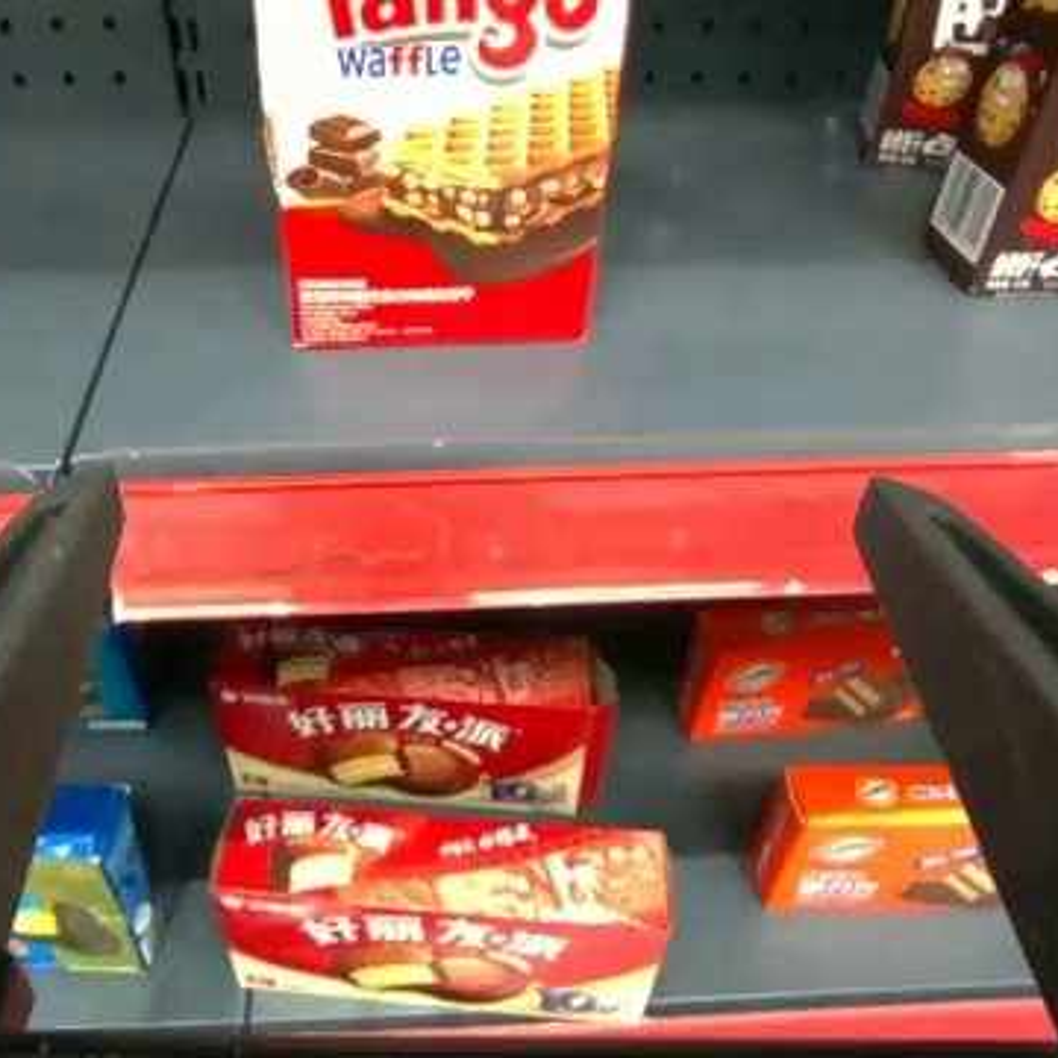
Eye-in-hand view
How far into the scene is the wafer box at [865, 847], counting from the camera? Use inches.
around 22.3 inches

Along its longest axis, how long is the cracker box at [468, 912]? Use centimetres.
around 23.9 centimetres

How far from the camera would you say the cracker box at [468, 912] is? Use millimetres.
around 499 millimetres

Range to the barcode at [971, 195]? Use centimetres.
around 34.4 centimetres

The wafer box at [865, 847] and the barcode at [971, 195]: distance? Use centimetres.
around 38.6 centimetres

